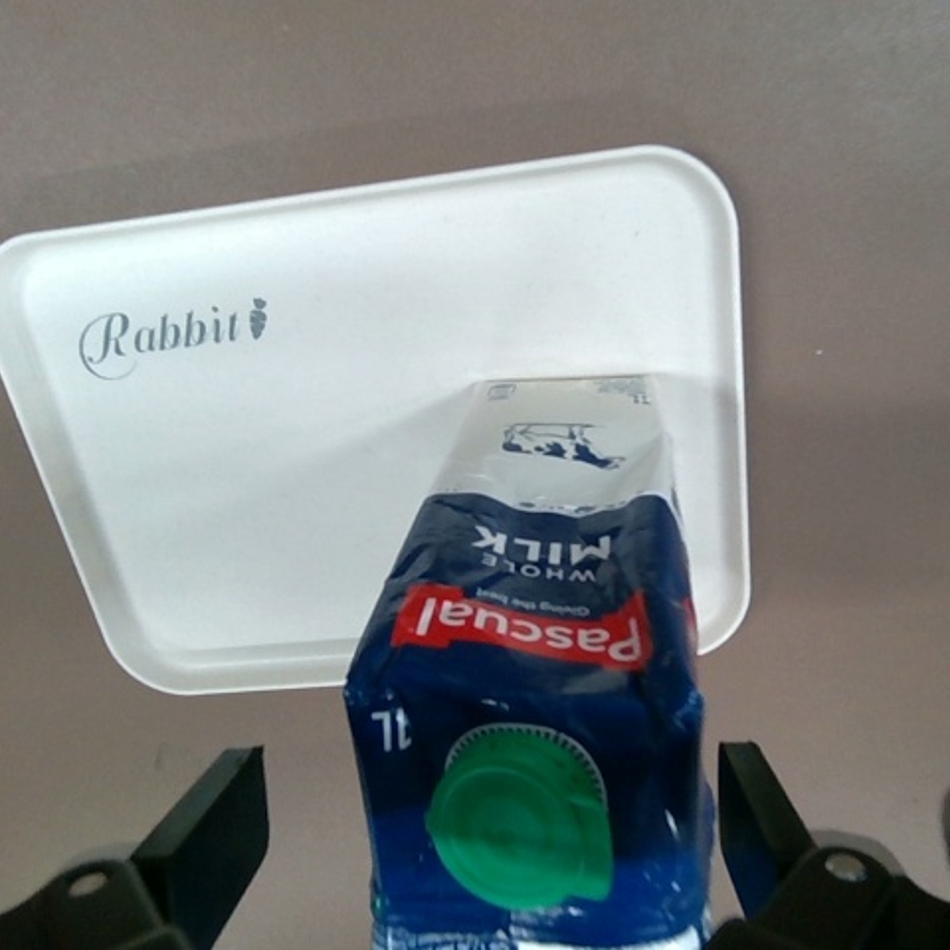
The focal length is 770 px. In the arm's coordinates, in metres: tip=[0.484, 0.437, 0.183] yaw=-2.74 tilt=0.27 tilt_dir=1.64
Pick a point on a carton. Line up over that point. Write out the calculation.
Carton: at (529, 656)
Where the gripper would land: (492, 756)
Offset right in the picture ≈ 0.008 m
Offset up in the picture ≈ 0.025 m
Picture right, in the arm's axes = (cos(yaw), sin(yaw)) = (cos(-2.74), sin(-2.74)) = (-0.920, -0.391)
Picture up, in the arm's axes = (-sin(yaw), cos(yaw)) = (0.391, -0.920)
Move = offset right × picture right + offset up × picture up = 0.008 × (-0.920, -0.391) + 0.025 × (0.391, -0.920) = (0.002, -0.026) m
Target = tip + move = (0.484, 0.437) + (0.002, -0.026) = (0.486, 0.411) m
Distance to move = √(0.002² + (-0.026)²) = 0.026 m
Lined up before the move (within 0.02 m)? 0.026 ≥ 0.02, so no
